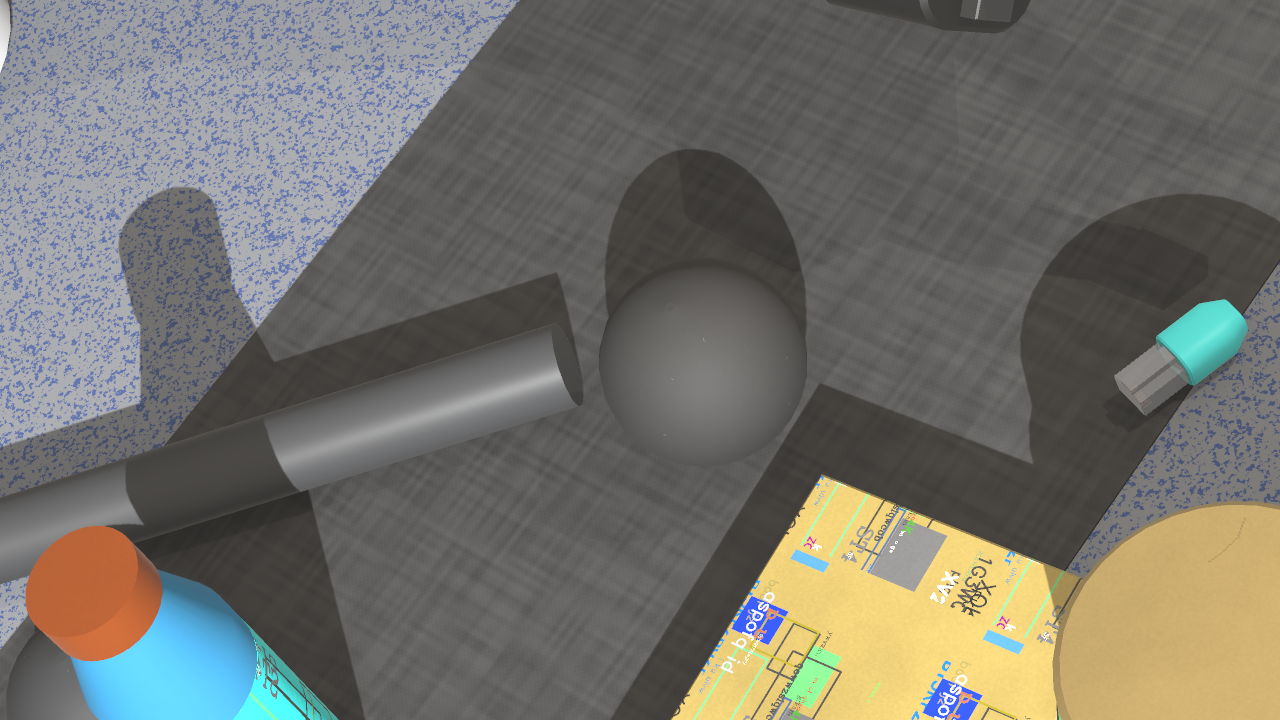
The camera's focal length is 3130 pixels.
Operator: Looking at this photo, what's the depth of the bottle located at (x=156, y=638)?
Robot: About 75.5 centimetres
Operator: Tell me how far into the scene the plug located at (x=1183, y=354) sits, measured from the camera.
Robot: About 81.9 centimetres
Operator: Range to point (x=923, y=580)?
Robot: About 78.3 centimetres
